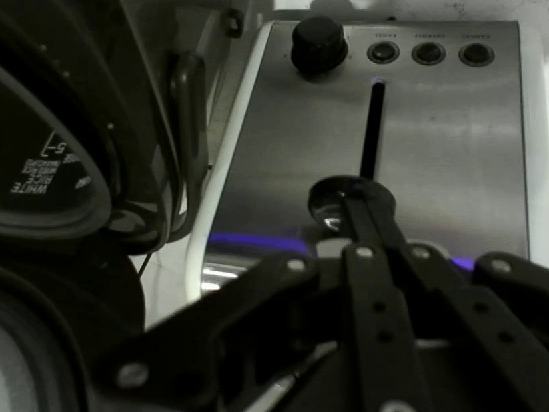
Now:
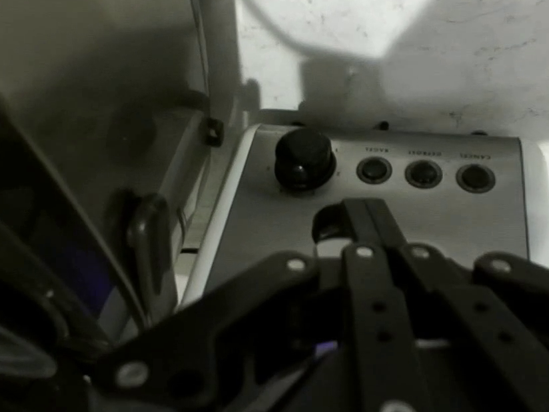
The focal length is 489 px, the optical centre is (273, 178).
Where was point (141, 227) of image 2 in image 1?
[183, 77]
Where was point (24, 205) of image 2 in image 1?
[98, 26]
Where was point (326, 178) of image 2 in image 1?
[339, 61]
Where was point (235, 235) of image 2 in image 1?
[257, 114]
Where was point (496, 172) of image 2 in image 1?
[495, 49]
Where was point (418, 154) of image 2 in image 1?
[424, 37]
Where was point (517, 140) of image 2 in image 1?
[515, 23]
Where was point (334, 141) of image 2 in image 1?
[346, 28]
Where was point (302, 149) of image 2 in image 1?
[317, 33]
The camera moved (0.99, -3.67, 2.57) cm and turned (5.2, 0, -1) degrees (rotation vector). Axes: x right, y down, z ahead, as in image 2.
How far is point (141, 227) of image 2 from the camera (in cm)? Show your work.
In image 1: (183, 77)
Lens distortion: small
Corrected for the turn = (183, 77) rotated by (-5.2, 0, 1) degrees = (186, 121)
Shift in y = 121 - 227 = -106 px
Pixels from centre = 121 - 178 = -57 px
Depth = (focal length · move down - pixels from centre · move ahead) / shift = (489 · (-3.67) - (-57) · 2.57) / (-106) = (-1794.63 - (-146.49)) / (-106) = -1648.14 / (-106) = 15.5 cm
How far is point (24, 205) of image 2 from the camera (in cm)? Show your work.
In image 1: (98, 26)
Lens distortion: small
Corrected for the turn = (98, 26) rotated by (-5.2, 0, 1) degrees = (104, 71)
Shift in y = 71 - 205 = -134 px
Pixels from centre = 71 - 178 = -107 px
Depth = (focal length · move down - pixels from centre · move ahead) / shift = (489 · (-3.67) - (-107) · 2.57) / (-134) = (-1794.63 - (-274.99)) / (-134) = -1519.64 / (-134) = 11.3 cm
